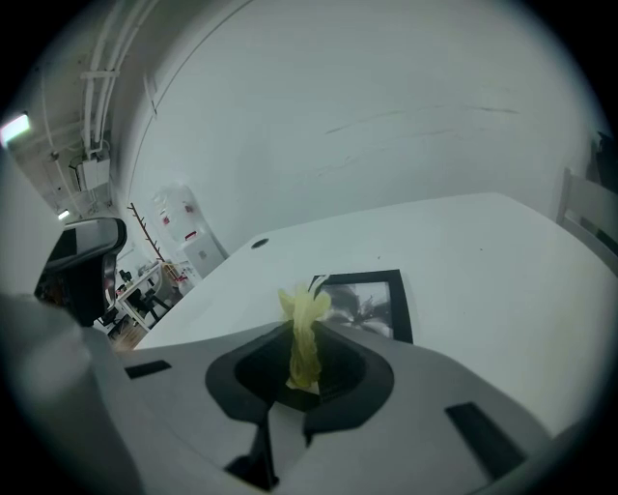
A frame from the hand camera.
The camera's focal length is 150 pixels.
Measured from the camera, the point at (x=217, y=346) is 6.3cm away.
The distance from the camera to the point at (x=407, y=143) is 44.4cm.
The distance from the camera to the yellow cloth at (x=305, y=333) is 9.2cm.
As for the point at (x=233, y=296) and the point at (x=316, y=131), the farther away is the point at (x=316, y=131).
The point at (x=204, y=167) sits 79.7cm from the camera.
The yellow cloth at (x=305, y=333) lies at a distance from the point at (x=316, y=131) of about 71.5cm.
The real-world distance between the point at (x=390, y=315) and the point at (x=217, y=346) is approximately 14.0cm.
